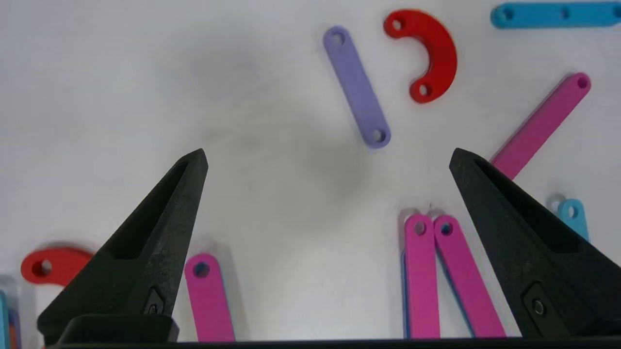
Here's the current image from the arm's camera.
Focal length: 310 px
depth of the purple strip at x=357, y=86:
21.2 cm
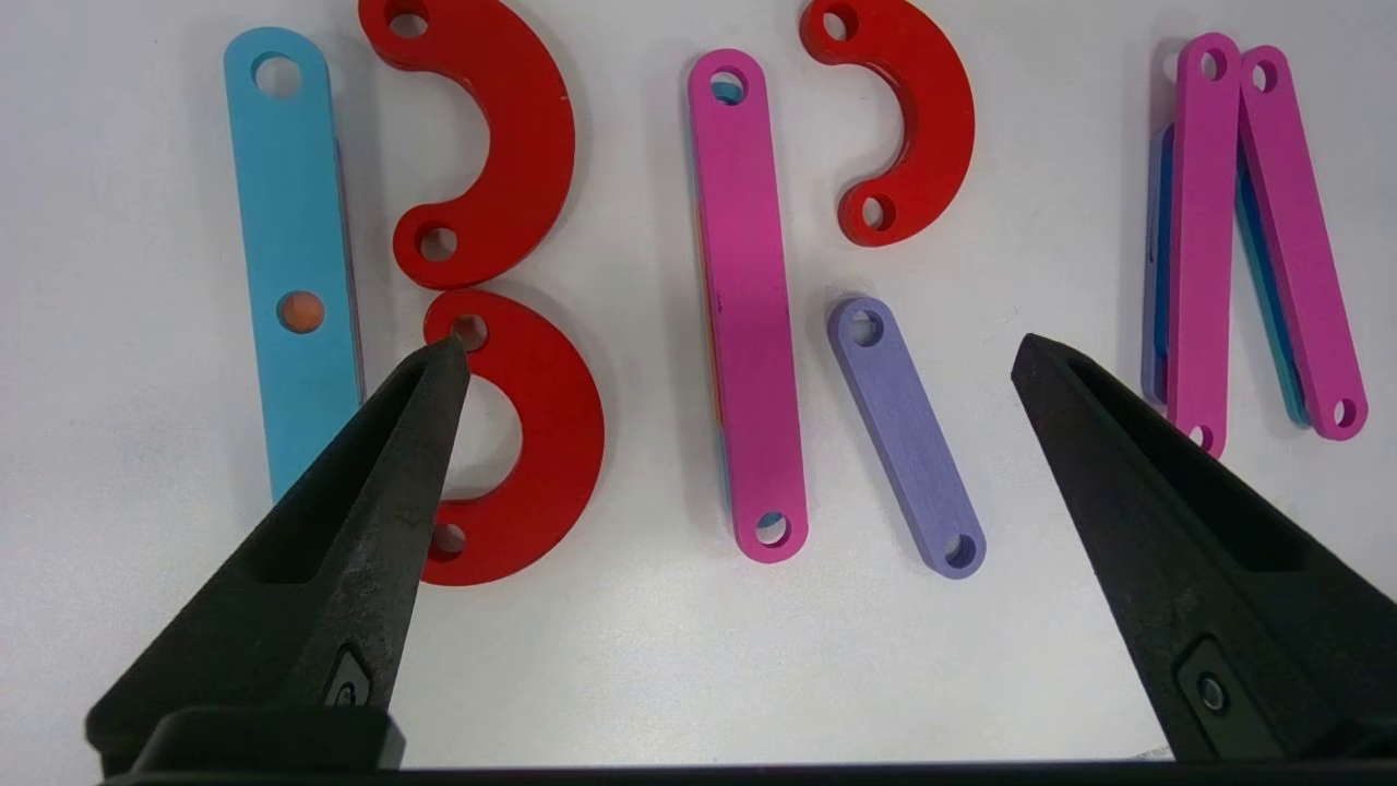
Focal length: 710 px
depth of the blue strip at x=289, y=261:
15.3 cm
